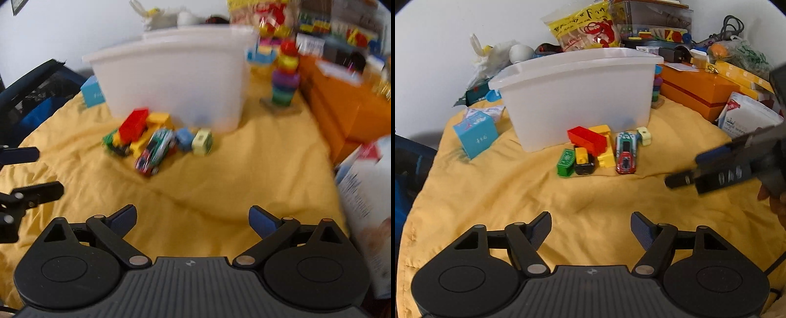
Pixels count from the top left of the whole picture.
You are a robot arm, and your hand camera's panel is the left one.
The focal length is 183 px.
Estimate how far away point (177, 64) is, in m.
0.195
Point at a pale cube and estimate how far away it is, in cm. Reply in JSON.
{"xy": [202, 142], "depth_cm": 22.0}
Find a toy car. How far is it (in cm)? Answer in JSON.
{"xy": [156, 149], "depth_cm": 21.2}
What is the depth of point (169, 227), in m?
0.168
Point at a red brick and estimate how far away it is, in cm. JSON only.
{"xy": [134, 125], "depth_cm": 22.9}
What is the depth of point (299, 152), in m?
0.206
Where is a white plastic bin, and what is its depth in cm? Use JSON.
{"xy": [171, 73], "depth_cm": 20.8}
